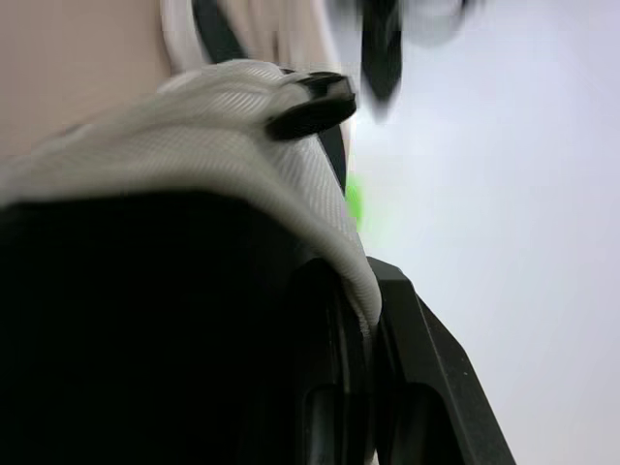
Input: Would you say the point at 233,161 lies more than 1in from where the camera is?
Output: Yep.
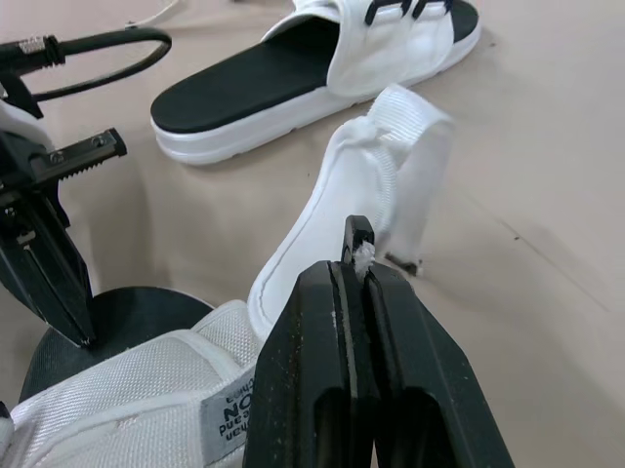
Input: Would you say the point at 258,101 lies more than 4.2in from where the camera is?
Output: Yep.
